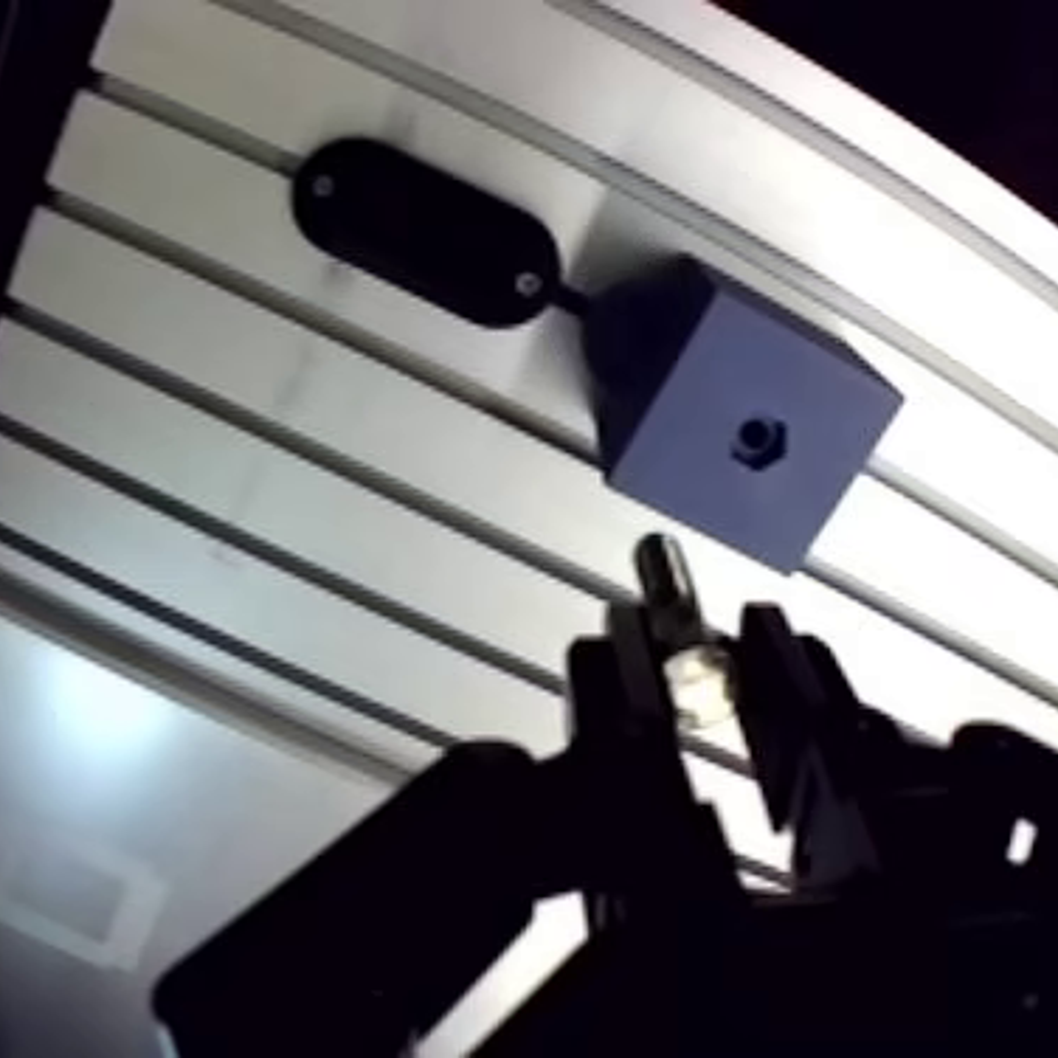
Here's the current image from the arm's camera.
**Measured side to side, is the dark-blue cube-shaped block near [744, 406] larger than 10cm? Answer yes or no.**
No.

